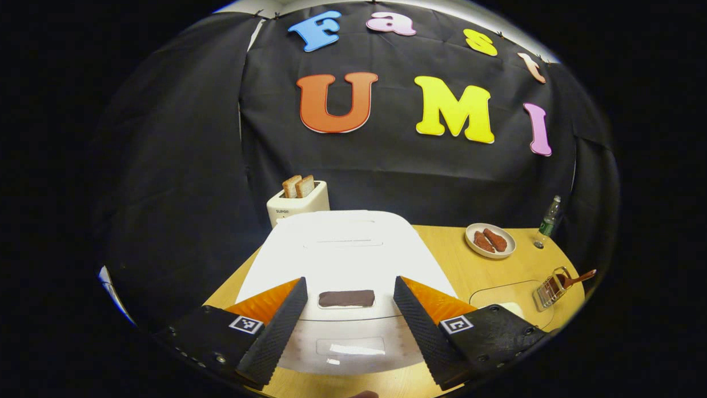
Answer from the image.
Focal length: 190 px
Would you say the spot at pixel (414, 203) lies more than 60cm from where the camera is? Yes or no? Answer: Yes.
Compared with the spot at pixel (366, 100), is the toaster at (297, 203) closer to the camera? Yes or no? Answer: Yes.
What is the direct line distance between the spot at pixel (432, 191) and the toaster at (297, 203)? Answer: About 52.0cm.
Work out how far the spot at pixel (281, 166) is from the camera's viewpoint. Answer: About 69.2cm.
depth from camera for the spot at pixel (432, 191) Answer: About 68.1cm.
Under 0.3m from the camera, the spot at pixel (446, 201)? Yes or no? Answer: No.
